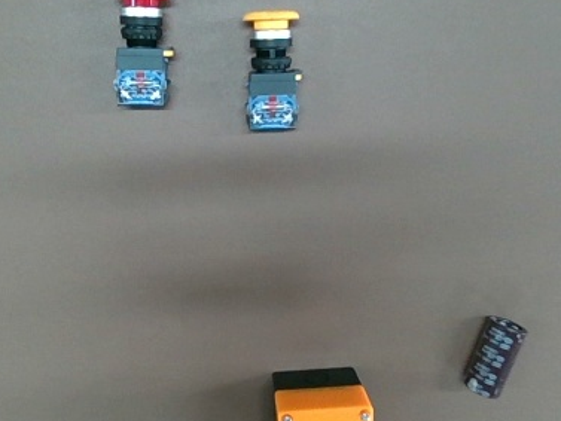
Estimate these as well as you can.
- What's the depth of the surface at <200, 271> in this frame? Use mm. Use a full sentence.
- In camera coordinates, the surface at <200, 271> has a depth of 459 mm.
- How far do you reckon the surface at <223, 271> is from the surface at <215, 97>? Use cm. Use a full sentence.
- The real-world distance between the surface at <223, 271> and the surface at <215, 97> is approximately 13.6 cm.
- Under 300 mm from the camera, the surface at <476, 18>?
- No
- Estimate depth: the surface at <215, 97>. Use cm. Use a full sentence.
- Along the camera's viewing axis, the surface at <215, 97> is 43.0 cm out.
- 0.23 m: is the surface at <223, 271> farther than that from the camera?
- Yes
